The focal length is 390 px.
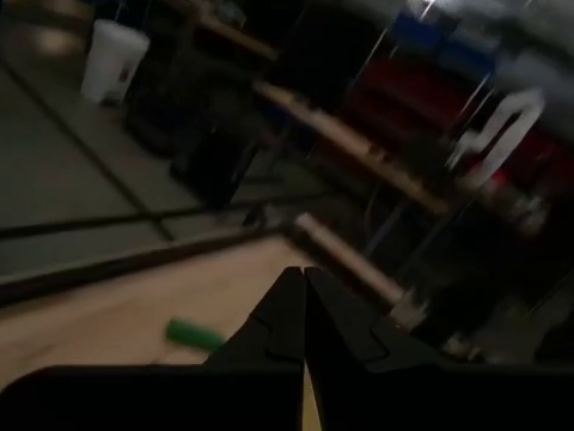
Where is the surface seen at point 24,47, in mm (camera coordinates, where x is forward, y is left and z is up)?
(3487, 2459, 1575)

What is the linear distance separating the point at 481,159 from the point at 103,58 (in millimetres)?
2989

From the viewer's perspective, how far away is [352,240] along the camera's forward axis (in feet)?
11.34

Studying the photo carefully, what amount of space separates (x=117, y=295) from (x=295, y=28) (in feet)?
15.02

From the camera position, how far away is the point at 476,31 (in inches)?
162.68

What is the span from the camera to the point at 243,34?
3.70m

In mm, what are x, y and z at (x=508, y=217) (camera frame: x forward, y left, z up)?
(2498, -1398, -12)

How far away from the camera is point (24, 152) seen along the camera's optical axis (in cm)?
217.0

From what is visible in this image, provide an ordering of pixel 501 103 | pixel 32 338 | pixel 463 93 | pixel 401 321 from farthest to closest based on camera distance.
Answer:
pixel 463 93, pixel 501 103, pixel 401 321, pixel 32 338

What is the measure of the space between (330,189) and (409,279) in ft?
5.39

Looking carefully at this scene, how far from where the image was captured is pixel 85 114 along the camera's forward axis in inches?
116.99

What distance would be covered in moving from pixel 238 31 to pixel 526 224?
287.3 centimetres

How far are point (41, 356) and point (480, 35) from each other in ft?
15.80

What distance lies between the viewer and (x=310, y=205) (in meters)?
3.67

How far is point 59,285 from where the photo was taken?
1.447 feet

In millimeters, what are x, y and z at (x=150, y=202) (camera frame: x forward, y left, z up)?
(2394, 862, 78)

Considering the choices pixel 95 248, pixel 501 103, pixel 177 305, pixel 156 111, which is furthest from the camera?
pixel 156 111

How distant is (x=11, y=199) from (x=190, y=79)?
217.5 centimetres

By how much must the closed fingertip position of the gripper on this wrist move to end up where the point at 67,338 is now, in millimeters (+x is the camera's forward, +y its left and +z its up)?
(290, 240, -111)

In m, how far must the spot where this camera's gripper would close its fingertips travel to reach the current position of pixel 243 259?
0.61

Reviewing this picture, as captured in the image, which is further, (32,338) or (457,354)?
(457,354)

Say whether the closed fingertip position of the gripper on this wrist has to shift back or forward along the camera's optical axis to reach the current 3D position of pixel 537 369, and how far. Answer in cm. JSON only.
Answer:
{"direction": "back", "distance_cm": 7.3}

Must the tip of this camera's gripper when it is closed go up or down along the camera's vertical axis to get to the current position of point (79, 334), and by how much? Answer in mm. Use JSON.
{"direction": "down", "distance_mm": 111}

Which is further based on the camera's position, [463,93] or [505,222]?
[463,93]

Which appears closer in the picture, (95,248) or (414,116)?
(95,248)

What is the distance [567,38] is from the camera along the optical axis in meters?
3.77

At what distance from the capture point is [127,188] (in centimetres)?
240.6
